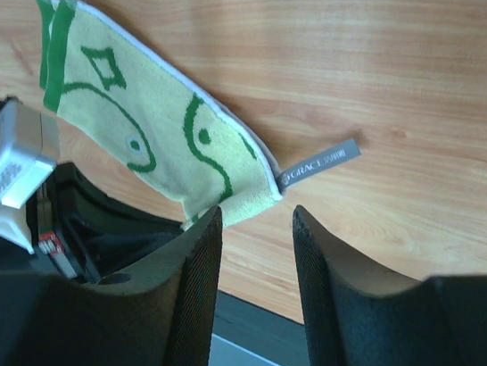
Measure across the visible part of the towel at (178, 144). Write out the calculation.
True size ~ 22.9 cm
Opposite edges: (42, 26), (258, 213)
Size in pixels = sqrt((258 - 42)**2 + (213 - 26)**2) = 286 px
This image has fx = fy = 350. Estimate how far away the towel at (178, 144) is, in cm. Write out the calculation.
Distance from the camera = focal length * true size / size in pixels = 350 * 22.9 / 286 = 28.0 cm
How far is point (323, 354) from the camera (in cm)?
8.3
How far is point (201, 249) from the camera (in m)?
0.098
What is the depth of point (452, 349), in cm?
3.4
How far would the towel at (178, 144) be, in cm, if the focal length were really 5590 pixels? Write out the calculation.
Distance from the camera = focal length * true size / size in pixels = 5590 * 22.9 / 286 = 447.6 cm
